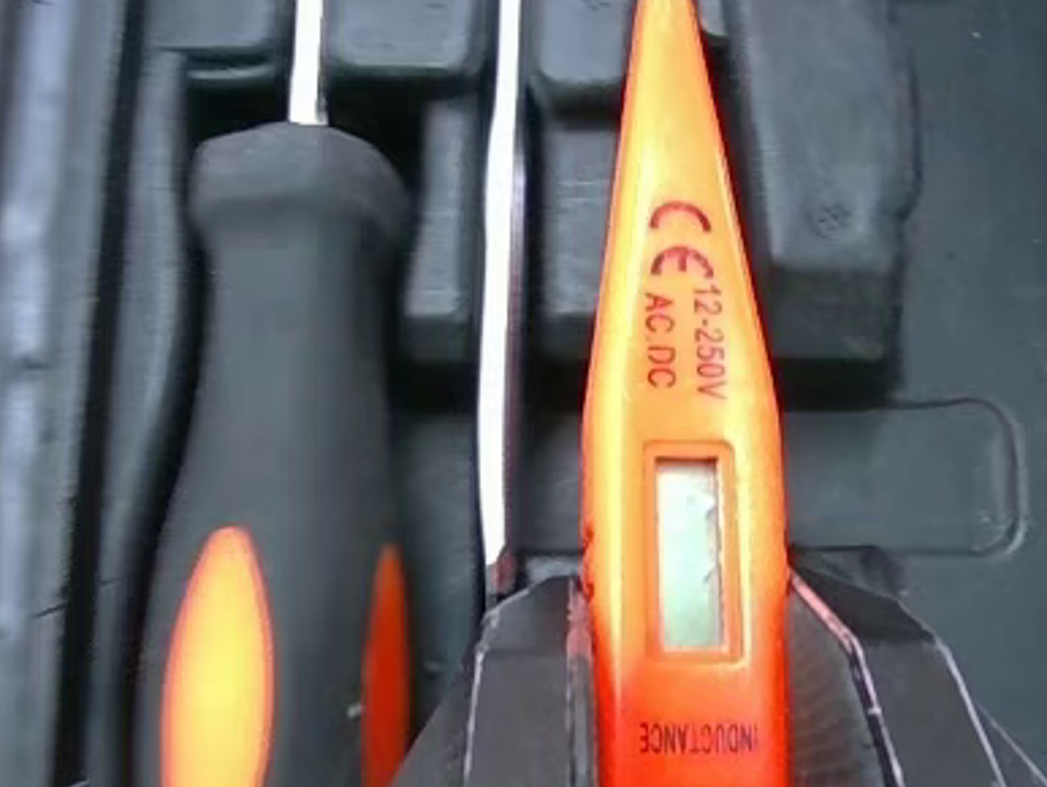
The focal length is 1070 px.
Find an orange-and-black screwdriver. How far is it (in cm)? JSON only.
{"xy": [256, 690], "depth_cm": 9.5}
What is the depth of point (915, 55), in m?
0.13
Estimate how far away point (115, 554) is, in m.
0.10
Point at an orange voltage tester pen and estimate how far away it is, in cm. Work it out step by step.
Pixel: (682, 527)
Edges: (587, 526), (785, 520)
Apparent size = sqrt((785 - 587)^2 + (526 - 520)^2) = 198 px
Actual size ≈ 1.7 cm
Distance = focal length * actual size / apparent size = 1070 * 1.7 / 198 = 9.2 cm
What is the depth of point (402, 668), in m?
0.11
